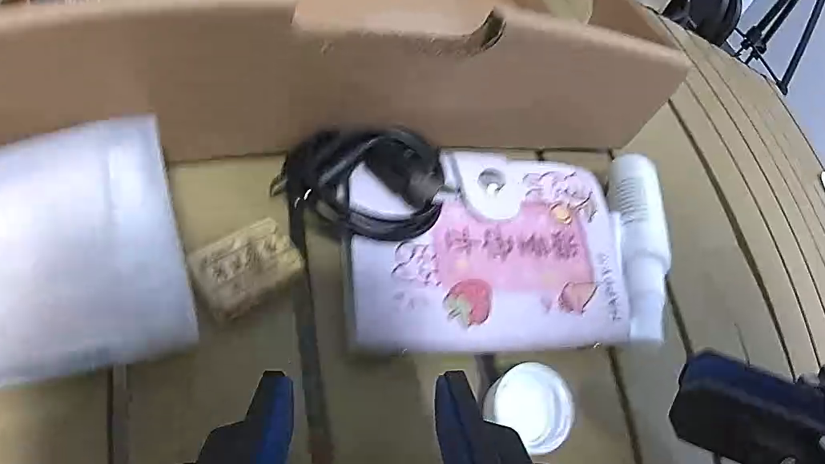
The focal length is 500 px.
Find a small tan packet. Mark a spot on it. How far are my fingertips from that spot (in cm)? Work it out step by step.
Where the fingertips would meet: at (360, 389), depth ≈ 13.1 cm
Small tan packet: at (246, 270), depth ≈ 14.6 cm
Ahead = object depth - fingertip depth = 14.6 - 13.1 = 1.5 cm
Right of the fingertips ≈ -3.4 cm
Down from the fingertips ≈ -3.2 cm
Total distance = √(ahead² + right² + down²) = √(1.5² + (-3.4)² + (-3.2)²) = 4.9 cm
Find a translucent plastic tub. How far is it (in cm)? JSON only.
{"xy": [38, 262], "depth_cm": 10.0}
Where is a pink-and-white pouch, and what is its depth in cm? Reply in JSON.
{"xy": [486, 270], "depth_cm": 15.6}
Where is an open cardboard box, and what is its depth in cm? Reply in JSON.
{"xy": [286, 86], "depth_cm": 14.3}
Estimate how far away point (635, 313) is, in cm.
16.6
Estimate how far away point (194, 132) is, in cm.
15.0
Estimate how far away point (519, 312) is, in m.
0.153
